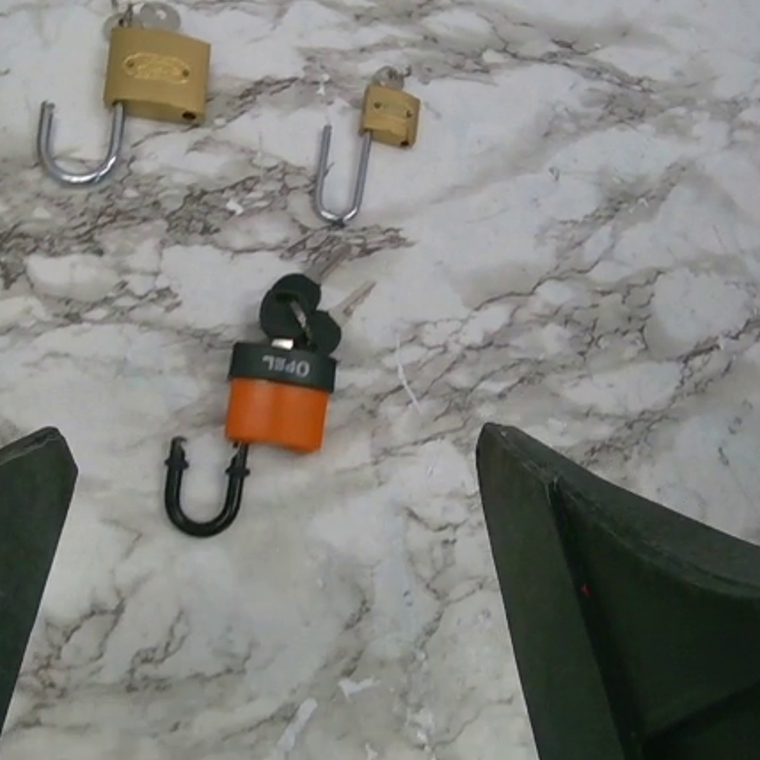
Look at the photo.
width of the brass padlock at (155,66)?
Best guess: 4.7 centimeters.
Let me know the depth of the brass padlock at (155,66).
Around 33.0 centimeters.
